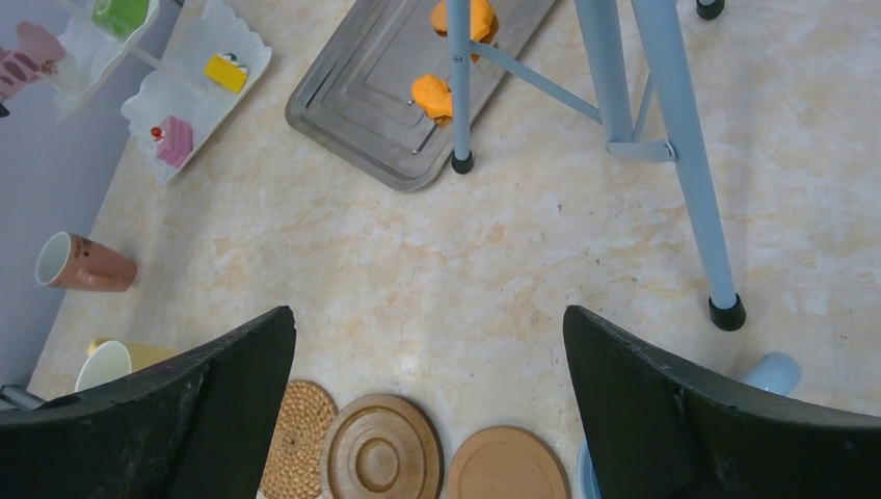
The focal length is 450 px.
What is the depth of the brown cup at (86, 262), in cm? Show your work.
Physical span ≈ 6.1 cm
Opposite edges: (84, 289), (89, 240)
Span in the image = sqrt((89 - 84)^2 + (289 - 240)^2) = 49 px
Distance from the camera = focal length * physical span / span in the image = 450 * 6.1 / 49 = 56.0 cm
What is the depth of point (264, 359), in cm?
12.0
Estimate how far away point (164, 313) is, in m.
0.557
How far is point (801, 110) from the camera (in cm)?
31.2
